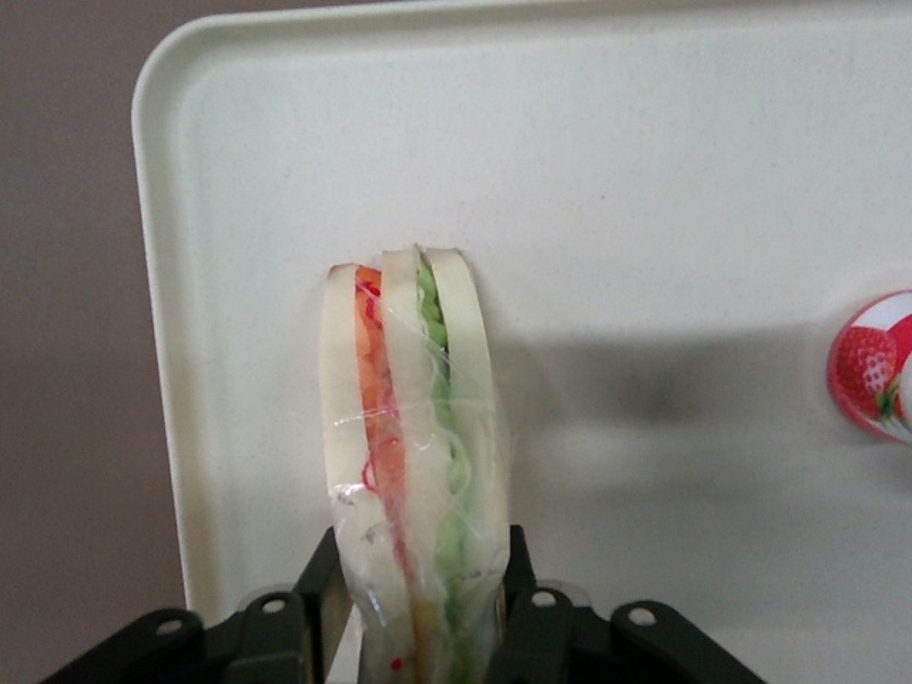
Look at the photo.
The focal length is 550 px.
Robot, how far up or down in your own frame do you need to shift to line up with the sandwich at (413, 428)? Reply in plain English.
The up/down move of the end effector in its own frame that lines it up with the sandwich at (413, 428) is 3.8 cm up.
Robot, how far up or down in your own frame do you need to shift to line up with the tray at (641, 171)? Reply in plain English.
The up/down move of the end effector in its own frame that lines it up with the tray at (641, 171) is 10.7 cm up.
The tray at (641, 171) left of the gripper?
No
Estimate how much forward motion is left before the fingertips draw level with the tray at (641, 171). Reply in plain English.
The approach-axis offset between the TCP and the tray at (641, 171) is 3.5 cm.
